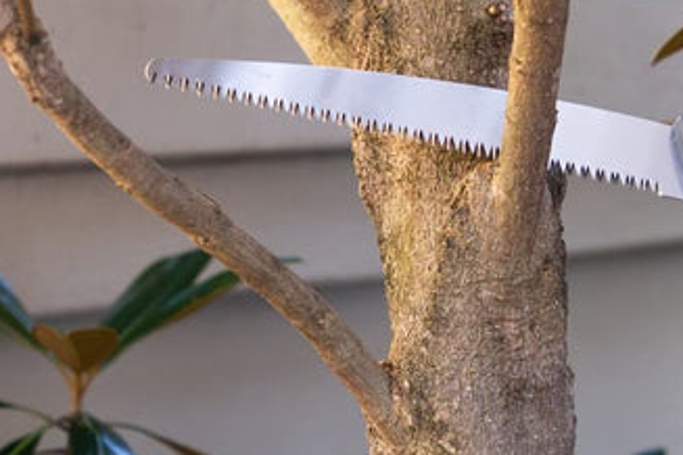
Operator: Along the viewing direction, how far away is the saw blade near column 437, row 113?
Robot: Roughly 755 millimetres from the viewpoint.
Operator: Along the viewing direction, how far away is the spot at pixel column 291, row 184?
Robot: Roughly 1117 millimetres from the viewpoint.
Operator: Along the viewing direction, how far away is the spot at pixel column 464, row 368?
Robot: Roughly 772 millimetres from the viewpoint.
